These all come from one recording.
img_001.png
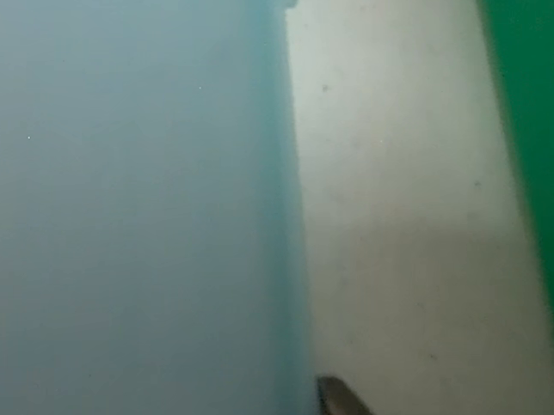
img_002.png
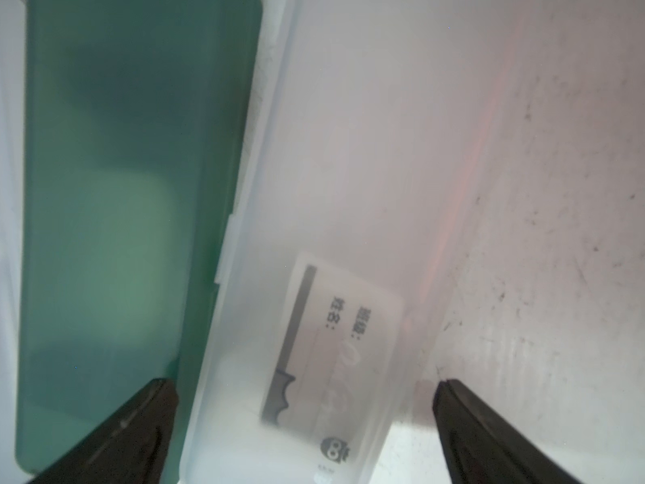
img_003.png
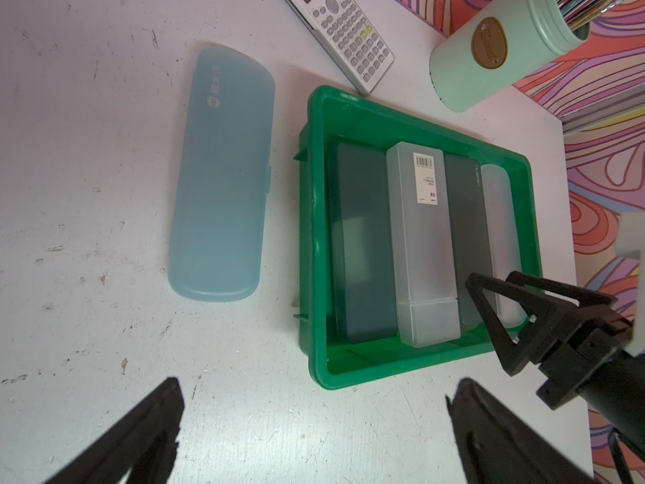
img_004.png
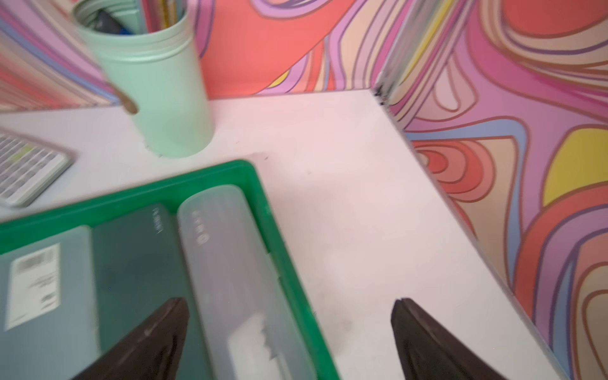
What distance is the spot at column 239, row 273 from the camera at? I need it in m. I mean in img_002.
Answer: 0.114
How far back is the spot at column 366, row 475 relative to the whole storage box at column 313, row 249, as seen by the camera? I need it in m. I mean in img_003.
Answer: 0.071
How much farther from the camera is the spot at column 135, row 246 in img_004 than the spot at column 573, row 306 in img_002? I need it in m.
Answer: 0.114
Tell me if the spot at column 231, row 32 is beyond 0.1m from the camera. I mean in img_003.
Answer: yep
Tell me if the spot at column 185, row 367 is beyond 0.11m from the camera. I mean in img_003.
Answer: yep
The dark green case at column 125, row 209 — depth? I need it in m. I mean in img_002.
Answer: 0.098
